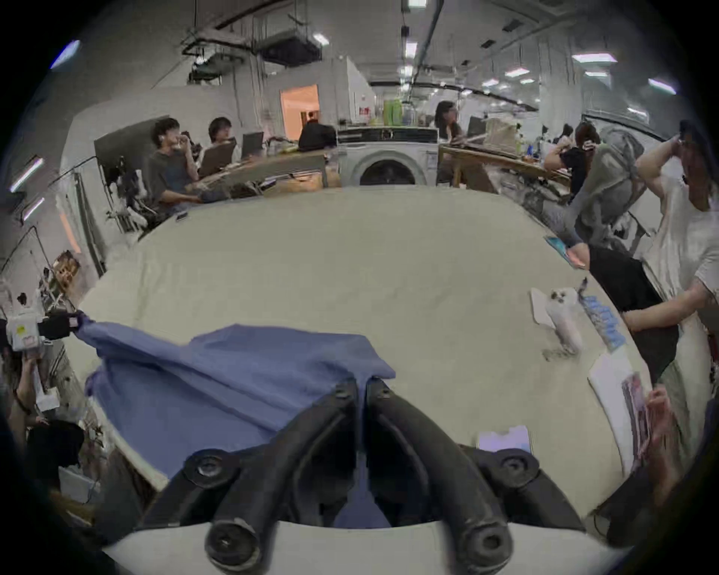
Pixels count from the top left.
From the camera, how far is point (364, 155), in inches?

about 43.2 inches

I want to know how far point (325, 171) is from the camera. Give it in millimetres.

about 1239 millimetres

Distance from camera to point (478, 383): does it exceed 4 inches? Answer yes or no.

yes

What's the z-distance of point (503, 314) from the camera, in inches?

about 11.9 inches

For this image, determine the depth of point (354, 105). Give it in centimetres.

about 467.2 centimetres

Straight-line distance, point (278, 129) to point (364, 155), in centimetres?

about 583.1 centimetres

